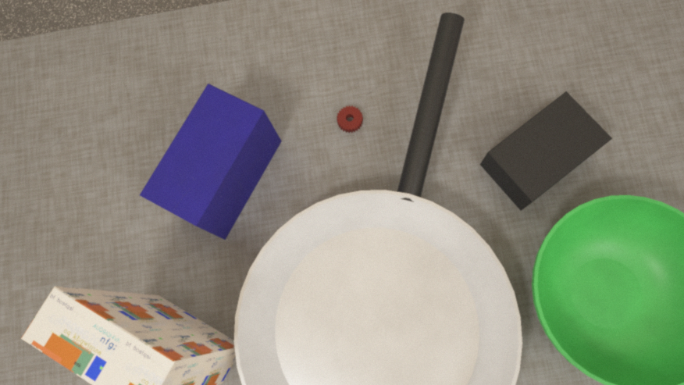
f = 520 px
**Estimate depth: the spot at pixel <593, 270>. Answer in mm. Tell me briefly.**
472 millimetres.

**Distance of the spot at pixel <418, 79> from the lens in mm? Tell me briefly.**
Somewhere near 531 millimetres.

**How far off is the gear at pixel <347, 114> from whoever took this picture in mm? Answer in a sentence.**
It's roughly 519 millimetres from the lens.

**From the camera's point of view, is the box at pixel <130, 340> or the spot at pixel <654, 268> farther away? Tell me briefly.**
The spot at pixel <654, 268>.

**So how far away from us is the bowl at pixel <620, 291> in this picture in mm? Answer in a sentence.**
It's roughly 466 millimetres from the lens.

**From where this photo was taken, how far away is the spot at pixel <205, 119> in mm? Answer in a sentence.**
It's 448 millimetres away.

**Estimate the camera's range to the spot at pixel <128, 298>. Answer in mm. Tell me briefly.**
Maybe 419 millimetres.

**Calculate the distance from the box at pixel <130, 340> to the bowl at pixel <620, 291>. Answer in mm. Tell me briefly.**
About 407 millimetres, straight-line.

